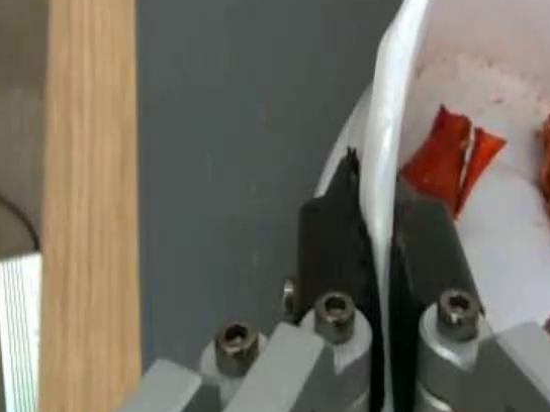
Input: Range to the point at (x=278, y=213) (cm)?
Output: 21.4 cm.
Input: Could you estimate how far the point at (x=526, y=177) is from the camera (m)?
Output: 0.204 m.
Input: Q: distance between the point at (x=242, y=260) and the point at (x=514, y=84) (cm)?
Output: 13.0 cm.
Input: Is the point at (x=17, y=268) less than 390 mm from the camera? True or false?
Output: False.
